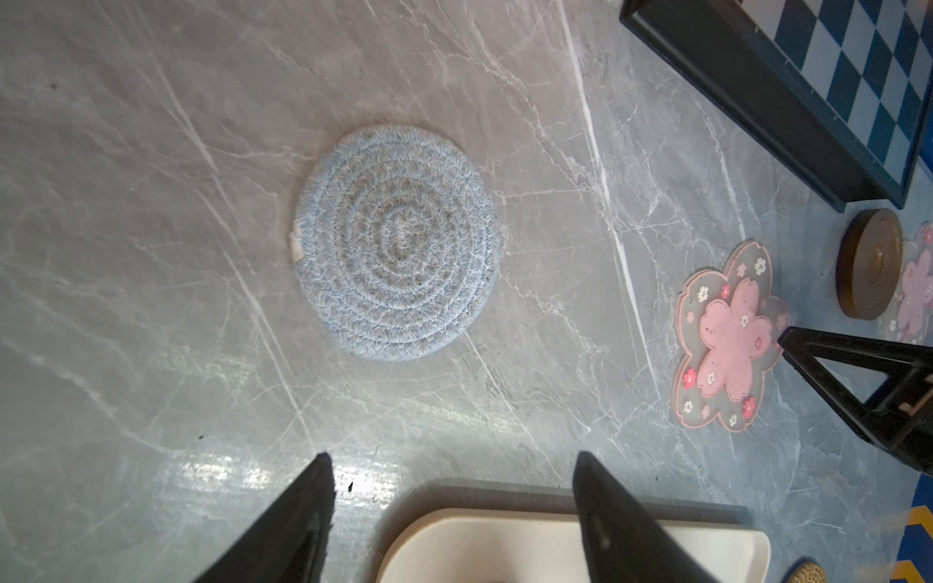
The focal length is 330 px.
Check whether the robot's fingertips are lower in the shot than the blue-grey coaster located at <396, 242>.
yes
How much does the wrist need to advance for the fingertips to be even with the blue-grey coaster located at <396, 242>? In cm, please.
9.2
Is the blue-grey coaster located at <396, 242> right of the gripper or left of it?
left
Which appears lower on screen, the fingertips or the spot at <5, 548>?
the spot at <5, 548>
